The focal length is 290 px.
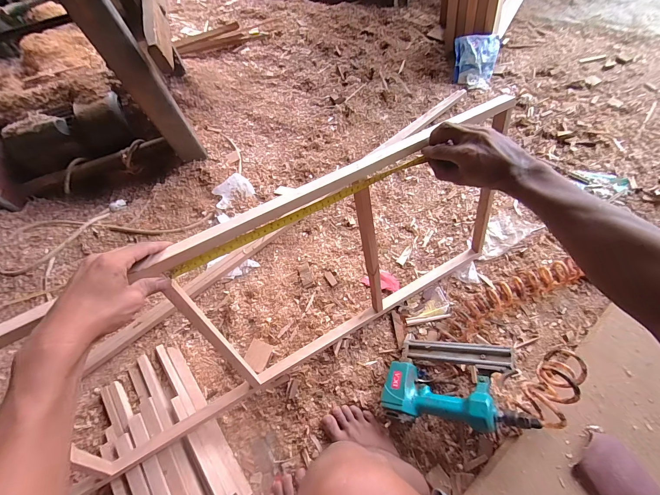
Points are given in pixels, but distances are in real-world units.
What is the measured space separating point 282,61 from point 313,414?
4.165 feet

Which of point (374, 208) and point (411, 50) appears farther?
point (411, 50)

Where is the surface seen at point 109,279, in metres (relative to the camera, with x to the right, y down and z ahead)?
(-0.223, 0.032, 0.296)

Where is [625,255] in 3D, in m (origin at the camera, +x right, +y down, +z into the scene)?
(0.291, 0.008, 0.290)

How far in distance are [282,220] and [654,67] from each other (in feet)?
4.786

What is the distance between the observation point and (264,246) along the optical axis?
79.9cm

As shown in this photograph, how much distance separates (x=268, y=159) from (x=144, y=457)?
0.805 metres

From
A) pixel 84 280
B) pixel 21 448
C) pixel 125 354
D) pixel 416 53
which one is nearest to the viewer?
pixel 21 448

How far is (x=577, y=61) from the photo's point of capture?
109.0 cm

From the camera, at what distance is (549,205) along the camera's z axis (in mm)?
346

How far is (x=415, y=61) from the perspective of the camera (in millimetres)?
1175

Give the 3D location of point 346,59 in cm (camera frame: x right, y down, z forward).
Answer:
(6.4, -75.4, 118.1)

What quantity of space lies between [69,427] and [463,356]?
0.565 metres

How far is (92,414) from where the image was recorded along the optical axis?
63.3 centimetres

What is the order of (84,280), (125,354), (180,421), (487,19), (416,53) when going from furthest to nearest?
1. (416,53)
2. (487,19)
3. (125,354)
4. (180,421)
5. (84,280)

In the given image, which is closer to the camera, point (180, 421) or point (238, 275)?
point (180, 421)

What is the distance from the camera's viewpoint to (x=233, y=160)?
936 millimetres

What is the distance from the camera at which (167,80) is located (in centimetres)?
100.8

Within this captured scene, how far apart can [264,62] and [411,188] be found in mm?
855

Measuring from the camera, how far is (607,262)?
0.305m

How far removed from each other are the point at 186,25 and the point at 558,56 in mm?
1651

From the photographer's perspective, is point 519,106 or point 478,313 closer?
point 478,313

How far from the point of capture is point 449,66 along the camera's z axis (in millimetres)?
1123
